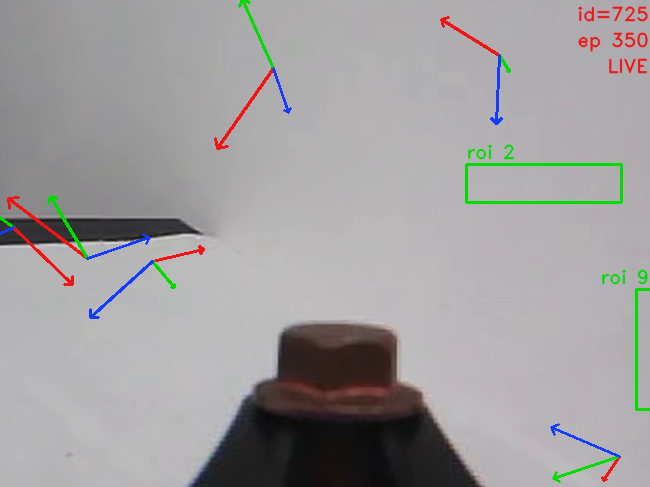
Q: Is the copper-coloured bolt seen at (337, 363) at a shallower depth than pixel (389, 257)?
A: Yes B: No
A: A
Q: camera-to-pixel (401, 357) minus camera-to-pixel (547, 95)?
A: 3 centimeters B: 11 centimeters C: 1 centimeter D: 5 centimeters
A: B
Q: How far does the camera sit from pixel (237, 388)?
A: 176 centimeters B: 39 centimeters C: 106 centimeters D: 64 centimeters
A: D
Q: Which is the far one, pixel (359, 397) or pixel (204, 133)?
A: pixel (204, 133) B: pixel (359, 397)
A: A
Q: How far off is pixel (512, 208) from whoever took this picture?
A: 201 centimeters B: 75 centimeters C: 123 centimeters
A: B
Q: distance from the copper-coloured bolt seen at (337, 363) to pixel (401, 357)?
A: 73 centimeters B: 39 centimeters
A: A
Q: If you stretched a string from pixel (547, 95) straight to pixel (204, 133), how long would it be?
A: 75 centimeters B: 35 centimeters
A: B
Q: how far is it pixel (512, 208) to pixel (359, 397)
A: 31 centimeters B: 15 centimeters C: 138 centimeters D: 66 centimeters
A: D
